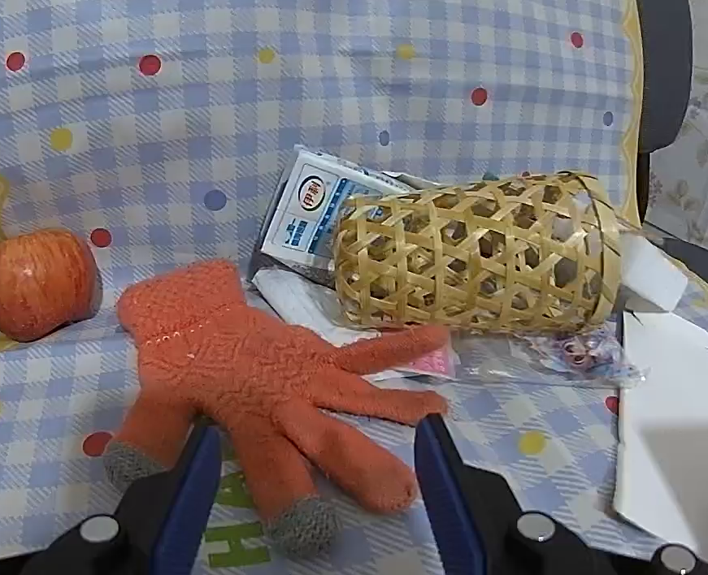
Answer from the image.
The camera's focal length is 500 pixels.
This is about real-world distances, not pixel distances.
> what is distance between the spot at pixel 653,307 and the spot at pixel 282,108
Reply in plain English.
It's about 0.284m.
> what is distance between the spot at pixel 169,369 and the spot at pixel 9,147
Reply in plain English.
It's about 0.173m.
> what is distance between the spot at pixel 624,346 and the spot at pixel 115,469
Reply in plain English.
It's about 0.297m.
